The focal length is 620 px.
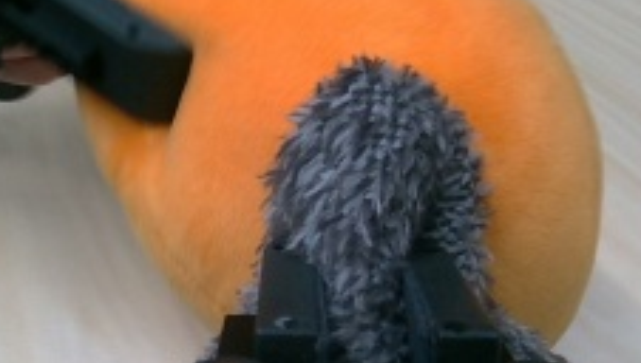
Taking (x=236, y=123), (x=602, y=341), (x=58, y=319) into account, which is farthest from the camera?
(x=58, y=319)

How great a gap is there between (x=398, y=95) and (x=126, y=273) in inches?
7.03

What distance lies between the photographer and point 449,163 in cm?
9.8

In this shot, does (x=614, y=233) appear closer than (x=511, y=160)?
No

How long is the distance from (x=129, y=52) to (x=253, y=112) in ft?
0.12

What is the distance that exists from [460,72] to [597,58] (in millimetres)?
230

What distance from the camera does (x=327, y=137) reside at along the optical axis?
9.4cm

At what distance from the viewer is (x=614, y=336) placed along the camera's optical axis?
0.21m

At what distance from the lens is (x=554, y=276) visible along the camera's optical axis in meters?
0.12

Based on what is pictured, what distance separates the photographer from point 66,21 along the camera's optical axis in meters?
0.13

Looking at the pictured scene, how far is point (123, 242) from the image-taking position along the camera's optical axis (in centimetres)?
25.4

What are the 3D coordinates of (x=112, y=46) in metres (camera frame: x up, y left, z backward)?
(0.027, 0.042, -0.125)

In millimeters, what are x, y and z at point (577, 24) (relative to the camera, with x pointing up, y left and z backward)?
(80, -131, -331)

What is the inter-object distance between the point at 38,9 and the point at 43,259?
146mm

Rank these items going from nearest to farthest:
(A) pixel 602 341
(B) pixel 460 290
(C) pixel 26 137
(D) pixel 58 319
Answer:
(B) pixel 460 290, (A) pixel 602 341, (D) pixel 58 319, (C) pixel 26 137

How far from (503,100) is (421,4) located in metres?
0.02

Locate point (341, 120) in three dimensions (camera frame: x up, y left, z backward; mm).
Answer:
(9, -3, -95)

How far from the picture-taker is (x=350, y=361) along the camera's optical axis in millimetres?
80

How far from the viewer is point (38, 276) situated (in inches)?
9.64

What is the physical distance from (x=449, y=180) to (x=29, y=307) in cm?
19.8

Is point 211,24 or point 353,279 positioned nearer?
point 353,279

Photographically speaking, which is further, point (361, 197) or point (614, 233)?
point (614, 233)

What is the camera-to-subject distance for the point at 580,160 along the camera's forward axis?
124mm
